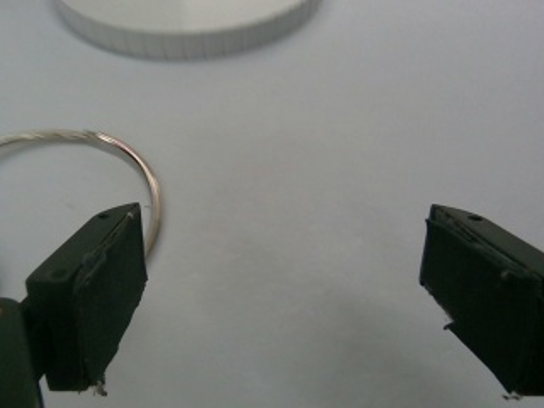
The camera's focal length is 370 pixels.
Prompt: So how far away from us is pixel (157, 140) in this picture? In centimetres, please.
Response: 15.9 cm.

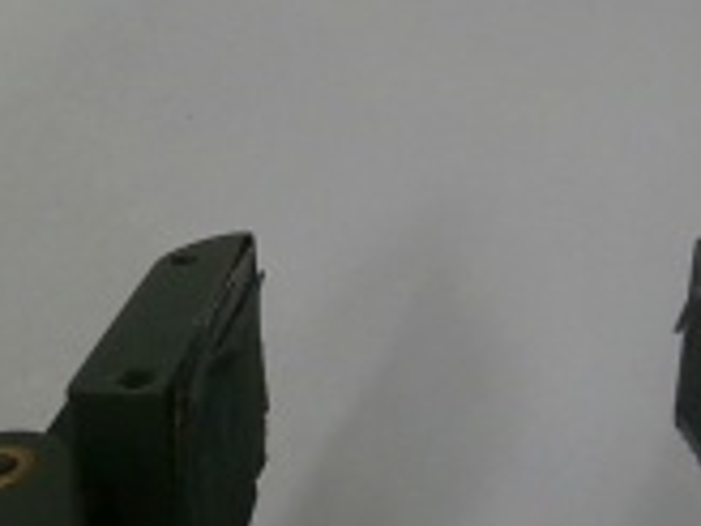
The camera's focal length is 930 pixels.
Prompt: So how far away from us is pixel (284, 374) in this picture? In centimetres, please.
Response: 15.4 cm.

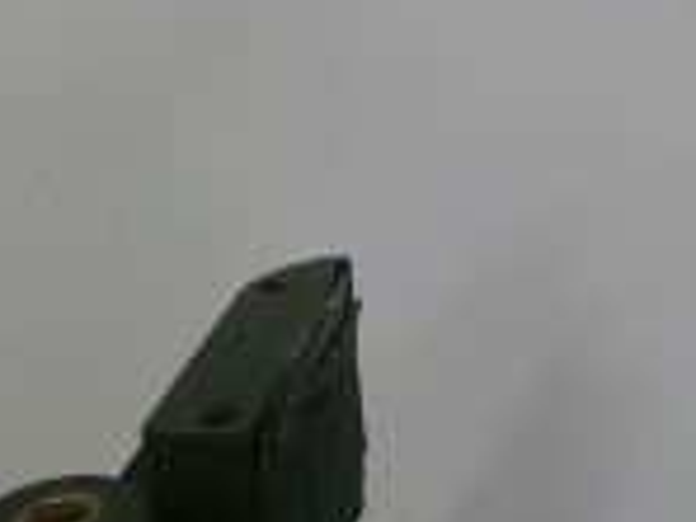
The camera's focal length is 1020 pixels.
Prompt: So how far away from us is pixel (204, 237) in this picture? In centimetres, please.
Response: 17.8 cm.

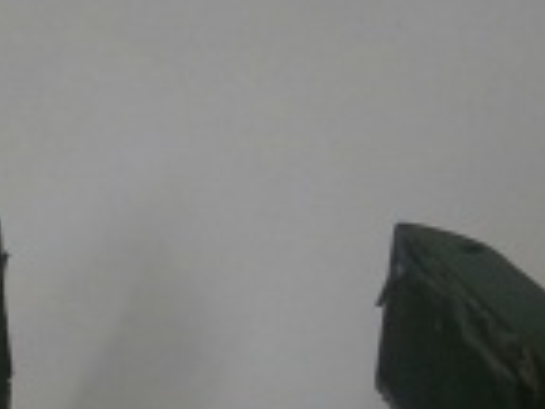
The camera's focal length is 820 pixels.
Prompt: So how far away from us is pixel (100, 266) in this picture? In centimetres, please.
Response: 15.9 cm.

